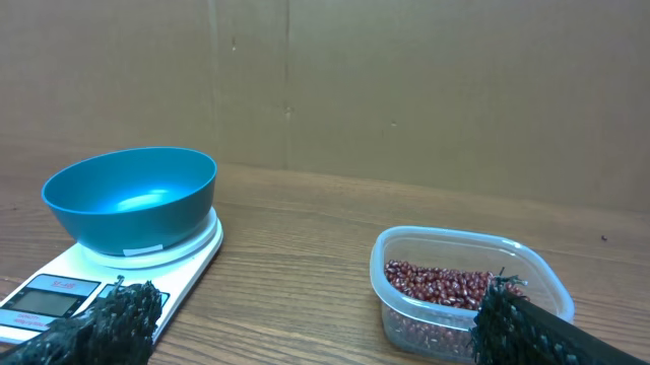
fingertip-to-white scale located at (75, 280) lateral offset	Left by 9.6 in
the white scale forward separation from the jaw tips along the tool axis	7.0 in
